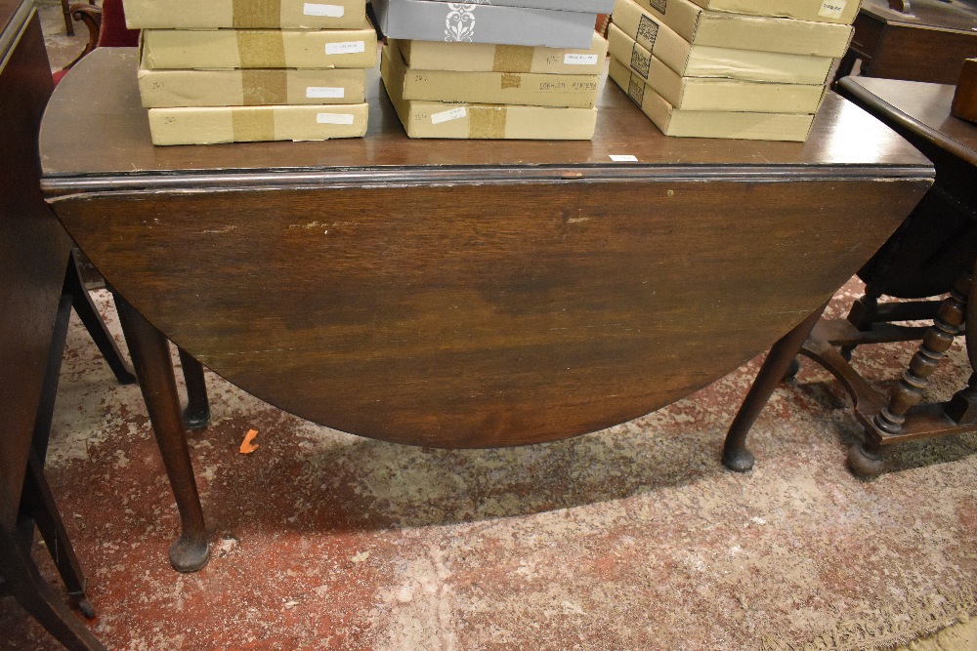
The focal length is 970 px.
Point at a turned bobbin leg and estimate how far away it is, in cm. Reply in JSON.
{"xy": [925, 358], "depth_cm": 180.3}
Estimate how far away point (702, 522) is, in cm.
175.2
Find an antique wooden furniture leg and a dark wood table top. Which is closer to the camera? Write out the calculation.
Antique wooden furniture leg: pixel (168, 433), depth ≈ 144.6 cm
Dark wood table top: pixel (472, 256), depth ≈ 128.8 cm
Compare the depths: 128.8 < 144.6
Closer: dark wood table top
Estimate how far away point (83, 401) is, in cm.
187.4
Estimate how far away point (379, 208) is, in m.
1.22
